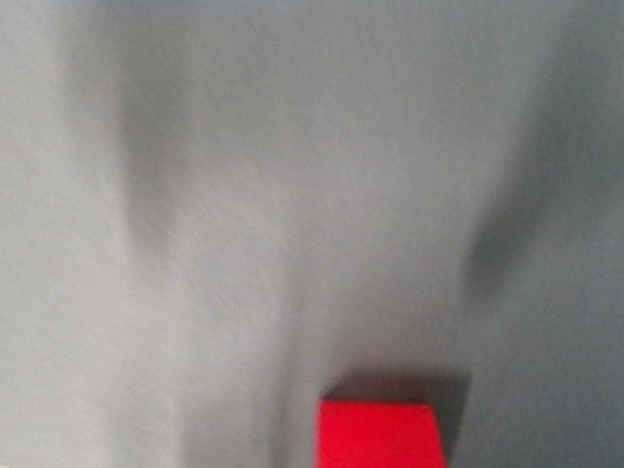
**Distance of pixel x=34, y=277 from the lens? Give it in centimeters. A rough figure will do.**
19 cm

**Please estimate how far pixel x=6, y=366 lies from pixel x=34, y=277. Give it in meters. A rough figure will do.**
0.03 m

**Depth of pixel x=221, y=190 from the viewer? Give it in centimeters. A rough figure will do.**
18 cm

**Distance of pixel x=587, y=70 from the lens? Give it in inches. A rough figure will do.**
7 in

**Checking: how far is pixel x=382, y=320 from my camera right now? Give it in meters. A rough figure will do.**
0.19 m

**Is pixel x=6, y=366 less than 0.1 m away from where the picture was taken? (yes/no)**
No

